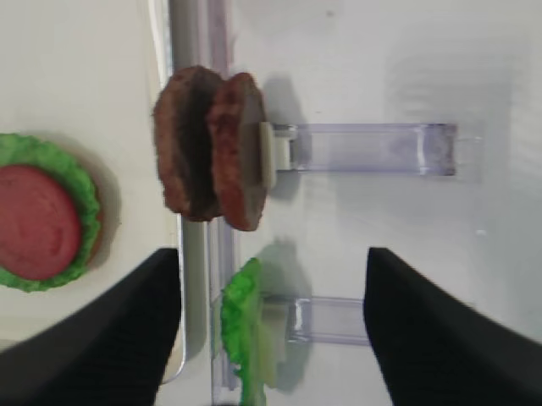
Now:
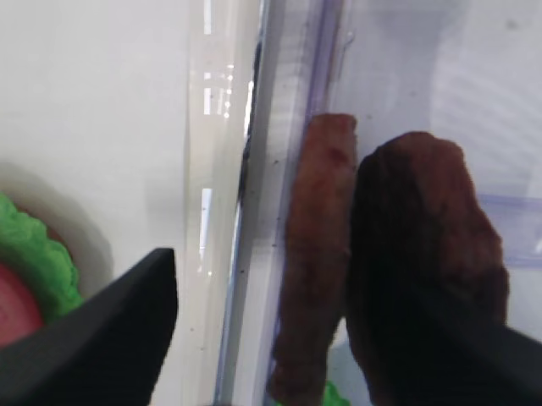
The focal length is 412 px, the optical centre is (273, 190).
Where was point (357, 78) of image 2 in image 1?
[244, 59]
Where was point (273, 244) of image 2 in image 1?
hidden
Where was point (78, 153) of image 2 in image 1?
[95, 124]
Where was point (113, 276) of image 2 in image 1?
[119, 199]
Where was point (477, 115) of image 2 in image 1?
[322, 71]
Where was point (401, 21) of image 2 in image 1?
[262, 22]
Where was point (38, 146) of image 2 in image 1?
[75, 122]
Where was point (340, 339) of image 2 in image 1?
[266, 238]
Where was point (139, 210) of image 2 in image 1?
[130, 155]
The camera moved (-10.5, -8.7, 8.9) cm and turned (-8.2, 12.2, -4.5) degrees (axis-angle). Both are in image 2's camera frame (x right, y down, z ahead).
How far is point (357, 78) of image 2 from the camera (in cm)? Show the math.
Match in image 1: (244, 59)
Lens distortion: small
Without the rotation = (244, 59) rotated by (8.2, -12.2, 4.5) degrees = (163, -22)
Parallax in x = 163 − 357 = -194 px
Pixels from centre = 163 − 273 = -110 px
Depth = (focal length × move right − pixels from centre × move ahead) / parallax = (412 × (-10.5) − (-110) × 8.9) / (-194) = (-4326 − (-979)) / (-194) = -3347 / (-194) = 17.3 cm
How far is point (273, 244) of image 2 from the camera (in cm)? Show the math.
Match in image 1: hidden, so can't triangulate
Depth ≈ 19.3 cm
